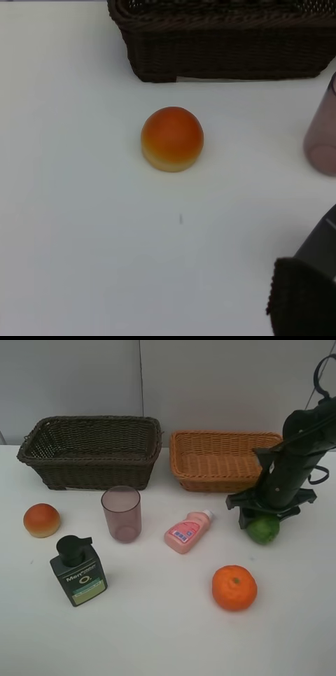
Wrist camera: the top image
How far is it, along the gripper's heading, from the fingertips to the red-orange peach-like fruit at (172, 137)? In centimeters, please. Digits only.
Answer:
30.0
so is the red-orange peach-like fruit at (172, 137) left of the tool tip or what
Yes or no?
Answer:
No.
